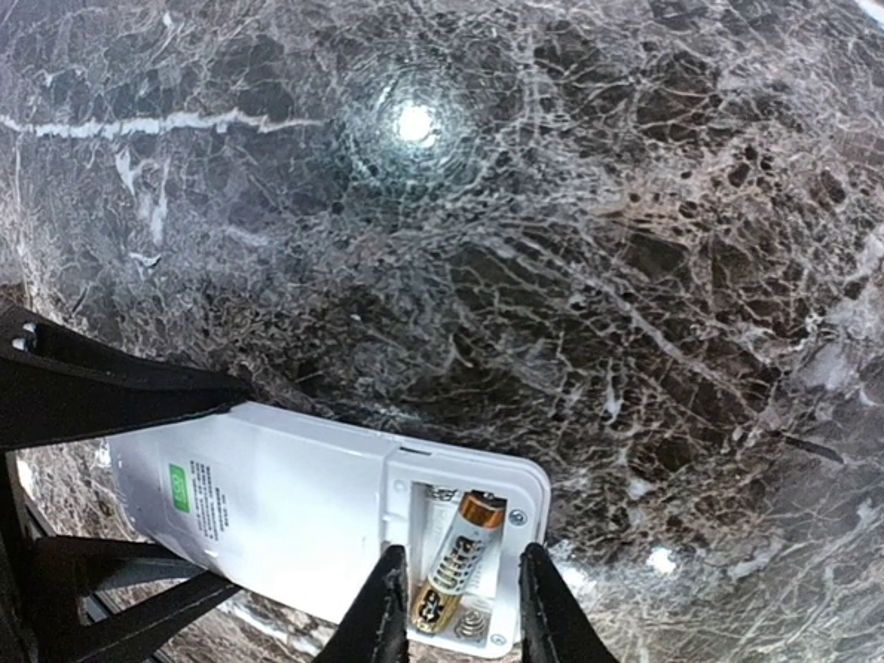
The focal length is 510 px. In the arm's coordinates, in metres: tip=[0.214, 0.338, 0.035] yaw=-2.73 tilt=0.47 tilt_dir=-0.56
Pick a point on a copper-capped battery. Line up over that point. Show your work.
Copper-capped battery: at (477, 522)
Going straight down, the gripper lands at: (481, 533)
Offset right in the picture ≈ -0.001 m
Offset up in the picture ≈ 0.003 m
Picture right, in the arm's axes = (cos(yaw), sin(yaw)) = (cos(-2.73), sin(-2.73)) = (-0.916, -0.400)
Picture up, in the arm's axes = (-sin(yaw), cos(yaw)) = (0.400, -0.916)
Move = offset right * picture right + offset up * picture up = -0.001 * (-0.916, -0.400) + 0.003 * (0.400, -0.916) = (0.002, -0.002) m
Target = tip + move = (0.214, 0.338) + (0.002, -0.002) = (0.216, 0.336) m
Length of the move = sqrt(0.002^2 + (-0.002)^2) = 0.003 m
Lined up before the move (within 0.02 m)? 0.003 < 0.02, so yes
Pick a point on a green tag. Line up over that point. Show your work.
Green tag: at (180, 480)
Going straight down, the gripper lands at: (481, 533)
Offset right in the picture ≈ -0.086 m
Offset up in the picture ≈ 0.000 m
Picture right, in the arm's axes = (cos(yaw), sin(yaw)) = (cos(-2.73), sin(-2.73)) = (-0.916, -0.400)
Picture up, in the arm's axes = (-sin(yaw), cos(yaw)) = (0.400, -0.916)
Move = offset right * picture right + offset up * picture up = -0.086 * (-0.916, -0.400) + 0.000 * (0.400, -0.916) = (0.079, 0.034) m
Target = tip + move = (0.214, 0.338) + (0.079, 0.034) = (0.293, 0.372) m
Length of the move = sqrt(0.079^2 + 0.034^2) = 0.086 m
Lined up before the move (within 0.02 m)? 0.086 >= 0.02, so no
